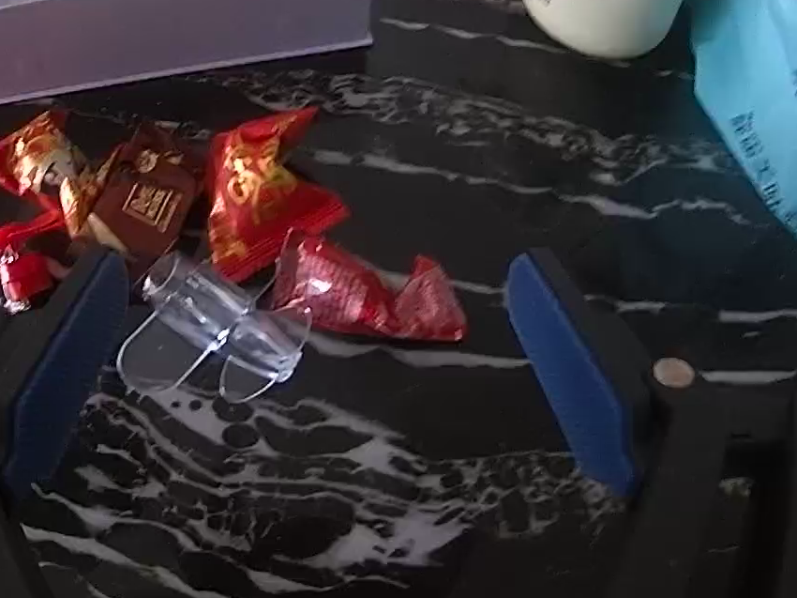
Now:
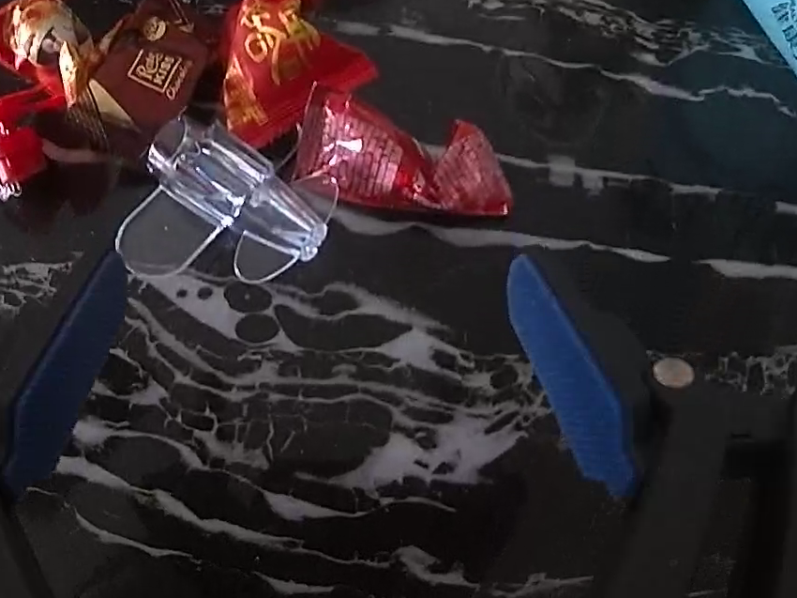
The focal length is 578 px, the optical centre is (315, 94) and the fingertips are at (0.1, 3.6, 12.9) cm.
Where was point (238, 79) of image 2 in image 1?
[222, 216]
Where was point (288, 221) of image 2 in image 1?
[267, 346]
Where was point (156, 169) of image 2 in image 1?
[150, 297]
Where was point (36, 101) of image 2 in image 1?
[40, 229]
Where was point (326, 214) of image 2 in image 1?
[301, 339]
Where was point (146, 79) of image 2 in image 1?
[140, 213]
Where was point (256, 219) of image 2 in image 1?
[239, 346]
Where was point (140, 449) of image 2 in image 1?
[142, 533]
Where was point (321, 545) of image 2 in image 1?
out of view
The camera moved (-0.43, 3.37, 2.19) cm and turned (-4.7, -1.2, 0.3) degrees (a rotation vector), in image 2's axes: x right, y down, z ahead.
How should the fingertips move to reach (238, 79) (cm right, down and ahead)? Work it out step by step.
Match in image 1: (222, 216)
Lens distortion: small
Corrected for the turn = (222, 216) rotated by (4.7, 1.2, -0.3) degrees = (236, 167)
Disparity in y = 167 - 79 = 88 px
Pixels from centre = 167 - 94 = 73 px
Depth = (focal length * move down - pixels from centre * move ahead) / disparity = (578 * 3.37 - 73 * 2.19) / 88 = (1947.86 - 159.87) / 88 = 1787.99 / 88 = 20.3 cm
Right of the camera = (x - centre x) * depth / focal length = (238 - 315) * 20.3 / 578 = -2.7 cm
Down from the camera = (y - centre y) * depth / focal length = (79 - 94) * 20.3 / 578 = -0.5 cm
Offset = (right, down, depth) - fingertips = (-2.7, -0.5, 20.3) - (0.1, 3.6, 12.9) = (-2.8, -4.1, 7.4) cm
Between the fingers? no
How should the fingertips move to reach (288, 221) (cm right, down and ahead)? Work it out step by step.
Match in image 1: (267, 346)
Lens distortion: too large to triangulate
Depth ~ 16.2 cm
Right of the camera = (x - centre x) * depth / focal length = (288 - 315) * 16.2 / 578 = -0.8 cm
Down from the camera = (y - centre y) * depth / focal length = (221 - 94) * 16.2 / 578 = 3.6 cm
Offset = (right, down, depth) - fingertips = (-0.8, 3.6, 16.2) - (0.1, 3.6, 12.9) = (-0.9, 0.0, 3.3) cm
Between the fingers? no
